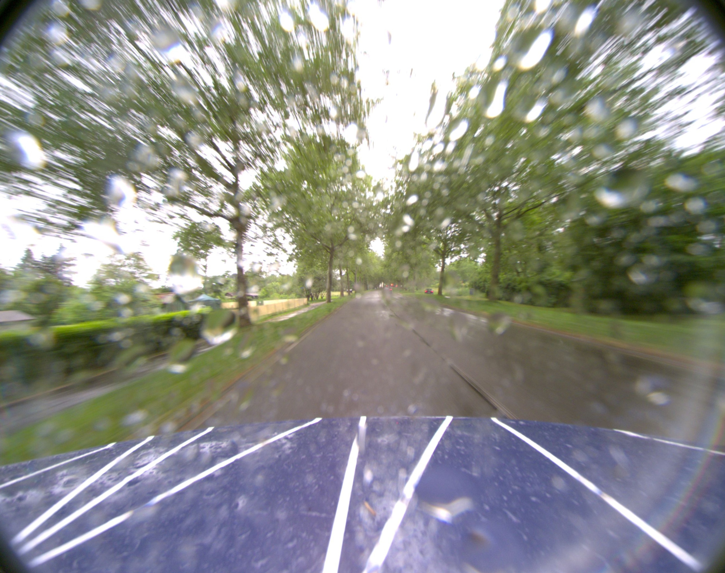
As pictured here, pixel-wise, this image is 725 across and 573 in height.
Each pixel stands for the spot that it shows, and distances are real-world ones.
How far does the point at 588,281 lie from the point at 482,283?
20.0m

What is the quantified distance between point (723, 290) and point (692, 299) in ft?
6.49

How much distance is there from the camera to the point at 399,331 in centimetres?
895

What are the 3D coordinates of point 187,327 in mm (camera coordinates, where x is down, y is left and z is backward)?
(2210, 10155, -14648)

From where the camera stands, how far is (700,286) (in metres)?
15.9

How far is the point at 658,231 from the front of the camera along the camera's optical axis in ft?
48.3

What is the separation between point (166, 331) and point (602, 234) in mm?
28550

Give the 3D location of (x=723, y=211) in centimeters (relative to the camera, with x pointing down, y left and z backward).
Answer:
(-372, -1729, -1224)

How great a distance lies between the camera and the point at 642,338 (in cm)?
598

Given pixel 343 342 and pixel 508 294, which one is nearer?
pixel 343 342

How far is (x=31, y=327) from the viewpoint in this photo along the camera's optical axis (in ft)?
56.1

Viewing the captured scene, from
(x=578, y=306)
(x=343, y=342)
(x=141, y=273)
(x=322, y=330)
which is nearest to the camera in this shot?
(x=343, y=342)

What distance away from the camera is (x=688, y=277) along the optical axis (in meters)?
16.3

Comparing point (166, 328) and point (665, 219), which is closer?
point (166, 328)

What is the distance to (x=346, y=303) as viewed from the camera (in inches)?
994

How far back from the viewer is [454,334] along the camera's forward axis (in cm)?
809

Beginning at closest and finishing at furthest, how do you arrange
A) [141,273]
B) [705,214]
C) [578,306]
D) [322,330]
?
[322,330], [705,214], [578,306], [141,273]

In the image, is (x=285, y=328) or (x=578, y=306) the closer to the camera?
(x=285, y=328)

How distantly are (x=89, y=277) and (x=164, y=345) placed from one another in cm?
1908

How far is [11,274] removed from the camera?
29020mm

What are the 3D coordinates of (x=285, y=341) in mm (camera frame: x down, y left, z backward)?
(1622, 2429, -7917)

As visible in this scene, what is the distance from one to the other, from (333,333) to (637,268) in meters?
19.1

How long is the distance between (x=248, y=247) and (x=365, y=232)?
48.3ft
